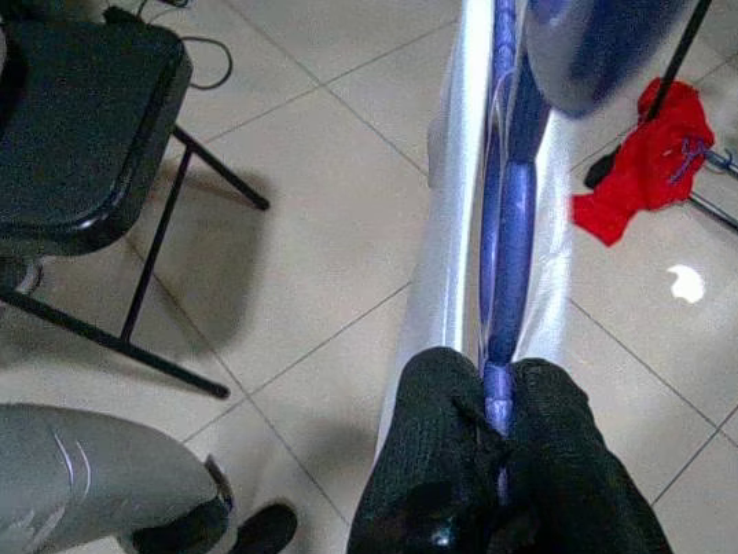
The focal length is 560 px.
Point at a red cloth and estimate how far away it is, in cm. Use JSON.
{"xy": [657, 164], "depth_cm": 106.5}
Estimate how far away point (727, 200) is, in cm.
110.1
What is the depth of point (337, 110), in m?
1.197
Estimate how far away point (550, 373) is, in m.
0.088
